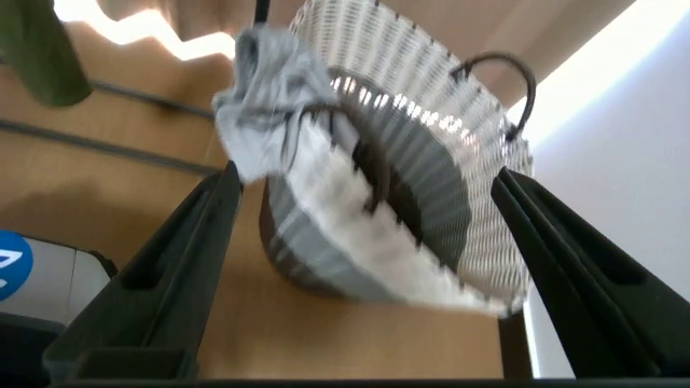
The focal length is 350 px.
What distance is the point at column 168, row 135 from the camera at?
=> Somewhere near 73.0 cm.
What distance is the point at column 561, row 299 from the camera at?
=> Somewhere near 10.9 cm.
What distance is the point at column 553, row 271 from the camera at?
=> Somewhere near 11.2 cm.
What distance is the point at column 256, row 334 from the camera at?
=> Somewhere near 67.5 cm.
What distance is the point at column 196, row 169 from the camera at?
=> Somewhere near 73.1 cm.
